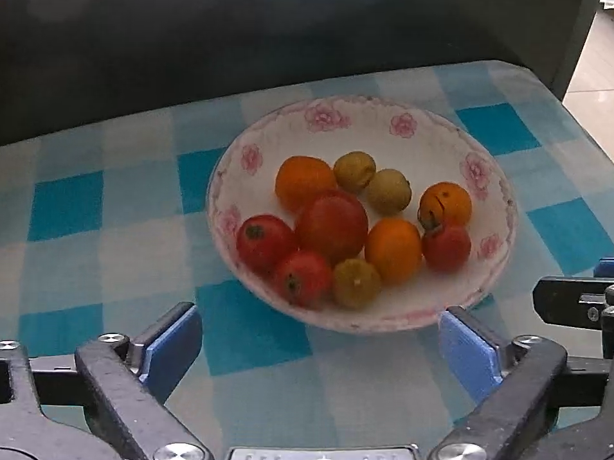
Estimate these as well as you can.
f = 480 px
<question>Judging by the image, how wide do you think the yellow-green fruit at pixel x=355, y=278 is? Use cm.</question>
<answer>2.5 cm</answer>
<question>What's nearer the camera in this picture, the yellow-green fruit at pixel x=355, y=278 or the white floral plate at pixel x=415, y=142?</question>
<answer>the yellow-green fruit</answer>
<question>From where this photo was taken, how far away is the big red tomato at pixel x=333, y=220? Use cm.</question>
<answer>24.9 cm</answer>
